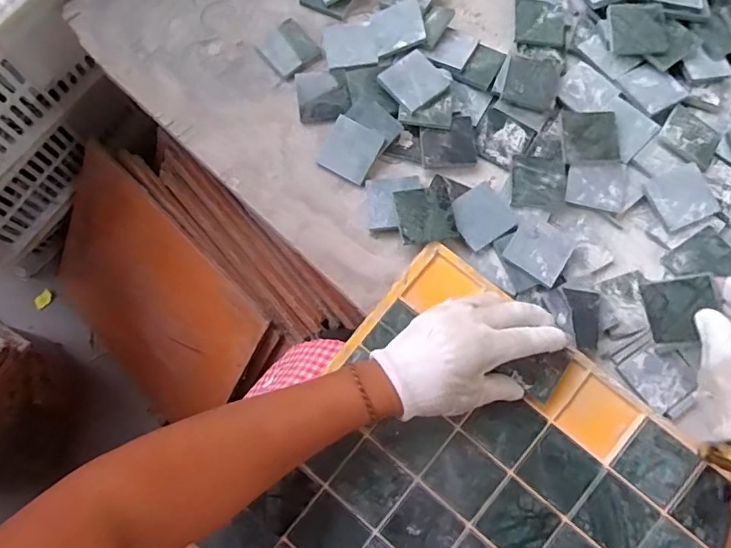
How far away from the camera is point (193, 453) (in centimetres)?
31.7

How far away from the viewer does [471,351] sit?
1.201 ft

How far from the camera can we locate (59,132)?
2.197ft

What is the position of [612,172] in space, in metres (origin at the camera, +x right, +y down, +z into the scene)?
(0.220, -0.091, 0.470)

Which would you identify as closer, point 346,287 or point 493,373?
point 493,373

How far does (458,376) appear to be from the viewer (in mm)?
367

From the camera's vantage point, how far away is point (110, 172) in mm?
649

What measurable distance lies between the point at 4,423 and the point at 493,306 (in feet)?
2.07

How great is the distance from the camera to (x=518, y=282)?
1.461 ft

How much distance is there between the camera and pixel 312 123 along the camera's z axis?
0.48 metres

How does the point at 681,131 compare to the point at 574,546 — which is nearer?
the point at 574,546

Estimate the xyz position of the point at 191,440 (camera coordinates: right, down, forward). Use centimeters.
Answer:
(-11.1, 10.6, 32.0)

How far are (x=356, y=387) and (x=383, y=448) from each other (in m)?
0.08

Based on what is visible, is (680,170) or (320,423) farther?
(680,170)

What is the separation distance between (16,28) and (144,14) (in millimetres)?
157

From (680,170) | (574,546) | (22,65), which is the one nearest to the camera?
(574,546)

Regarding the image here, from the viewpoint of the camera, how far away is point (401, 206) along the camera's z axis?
45.4 cm

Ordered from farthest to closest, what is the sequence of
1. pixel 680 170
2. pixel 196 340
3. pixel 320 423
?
pixel 196 340 → pixel 680 170 → pixel 320 423

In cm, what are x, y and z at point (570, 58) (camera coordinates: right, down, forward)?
(20.2, -21.3, 51.7)

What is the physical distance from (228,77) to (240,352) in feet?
1.07

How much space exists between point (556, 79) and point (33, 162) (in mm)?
646

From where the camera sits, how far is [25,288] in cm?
81.9

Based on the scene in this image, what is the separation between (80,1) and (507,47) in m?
0.42
